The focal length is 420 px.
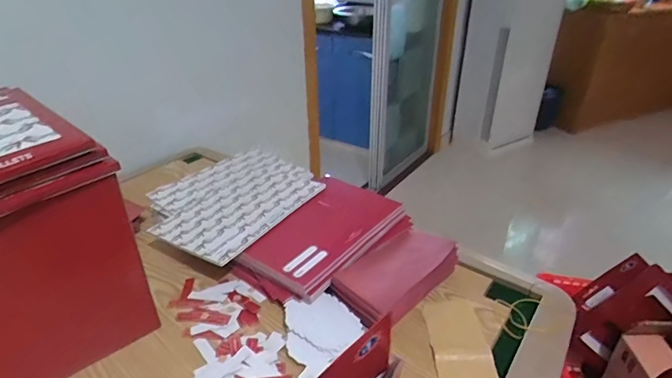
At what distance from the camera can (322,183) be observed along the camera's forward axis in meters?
0.736

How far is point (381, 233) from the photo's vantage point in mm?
660

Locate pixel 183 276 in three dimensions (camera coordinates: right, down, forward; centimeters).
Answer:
(-23.0, 13.1, 63.5)

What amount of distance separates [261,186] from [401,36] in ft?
3.814

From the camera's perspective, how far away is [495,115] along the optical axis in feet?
7.500

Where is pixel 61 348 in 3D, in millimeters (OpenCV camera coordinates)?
(-317, 184, 487)

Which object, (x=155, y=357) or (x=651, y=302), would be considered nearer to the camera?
(x=155, y=357)

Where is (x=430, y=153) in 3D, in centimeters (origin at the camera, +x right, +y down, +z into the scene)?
(53.9, -20.4, 241.1)

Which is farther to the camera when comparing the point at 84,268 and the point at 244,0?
the point at 244,0

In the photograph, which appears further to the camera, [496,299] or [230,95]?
[230,95]

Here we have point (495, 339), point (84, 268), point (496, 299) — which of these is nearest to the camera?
point (84, 268)

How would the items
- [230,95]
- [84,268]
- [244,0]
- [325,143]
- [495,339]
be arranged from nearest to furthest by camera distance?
1. [84,268]
2. [495,339]
3. [244,0]
4. [230,95]
5. [325,143]

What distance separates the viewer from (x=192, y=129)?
1.307m

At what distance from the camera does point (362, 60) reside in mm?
2039

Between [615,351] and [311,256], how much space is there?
0.501m

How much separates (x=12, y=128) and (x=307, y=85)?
0.979 m

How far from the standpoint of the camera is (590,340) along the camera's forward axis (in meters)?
0.688

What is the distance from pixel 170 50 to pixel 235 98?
8.61 inches

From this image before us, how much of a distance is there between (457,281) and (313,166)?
0.861 metres

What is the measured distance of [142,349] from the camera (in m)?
0.528

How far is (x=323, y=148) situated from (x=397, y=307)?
6.656 feet

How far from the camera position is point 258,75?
4.064 feet

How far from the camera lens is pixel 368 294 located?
0.544 m
